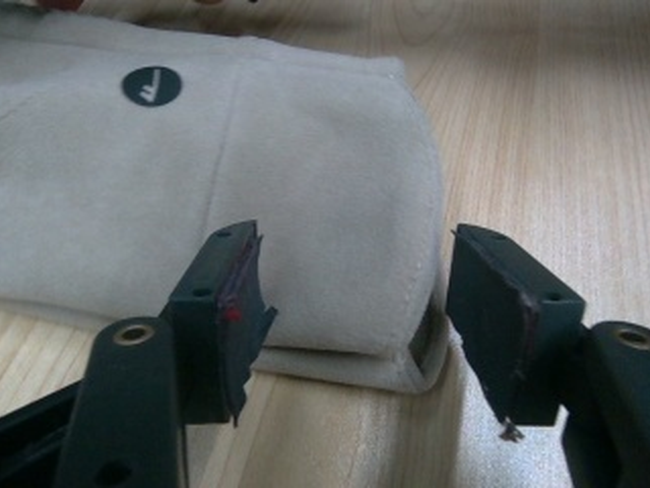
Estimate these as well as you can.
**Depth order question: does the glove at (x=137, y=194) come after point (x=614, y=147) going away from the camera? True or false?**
False.

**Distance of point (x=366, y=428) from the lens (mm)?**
103 millimetres.

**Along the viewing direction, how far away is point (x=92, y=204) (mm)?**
115 millimetres.

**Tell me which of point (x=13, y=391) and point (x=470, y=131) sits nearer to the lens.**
Point (x=13, y=391).

